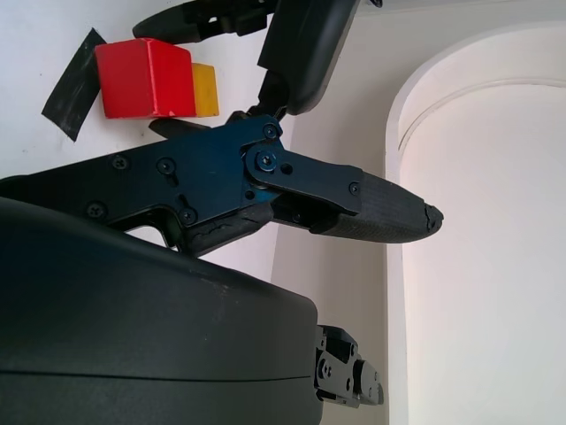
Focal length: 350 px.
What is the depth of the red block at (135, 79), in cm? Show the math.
Actual size: about 6.8 cm
Edge pixels: (101, 83), (192, 75)
Size in the image = sqrt((192 - 101)^2 + (83 - 75)^2) = 91 px
Depth = focal length * actual size / size in the image = 350 * 6.8 / 91 = 26.2 cm
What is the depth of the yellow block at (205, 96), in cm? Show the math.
Actual size: about 4.5 cm
Edge pixels: (202, 64), (208, 116)
Size in the image = sqrt((208 - 202)^2 + (116 - 64)^2) = 52 px
Depth = focal length * actual size / size in the image = 350 * 4.5 / 52 = 30.3 cm
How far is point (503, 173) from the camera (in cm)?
66.1
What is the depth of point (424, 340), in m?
0.572
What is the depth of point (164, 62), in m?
0.250
